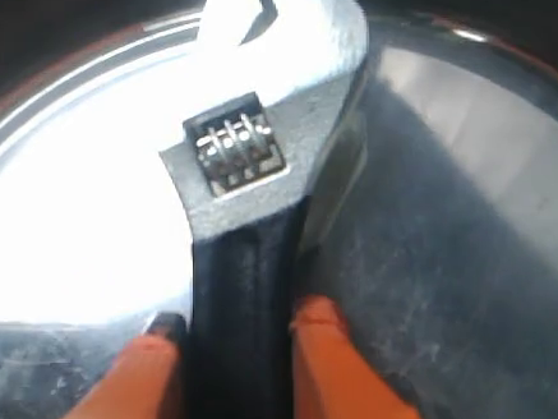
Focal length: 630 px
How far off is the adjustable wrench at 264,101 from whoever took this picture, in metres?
0.095 metres
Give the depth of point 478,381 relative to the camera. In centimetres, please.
13.0 centimetres
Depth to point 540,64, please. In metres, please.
0.142 metres
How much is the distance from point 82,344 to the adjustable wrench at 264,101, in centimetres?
7.2 centimetres
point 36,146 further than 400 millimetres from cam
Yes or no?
no
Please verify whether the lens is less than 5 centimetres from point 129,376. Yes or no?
no
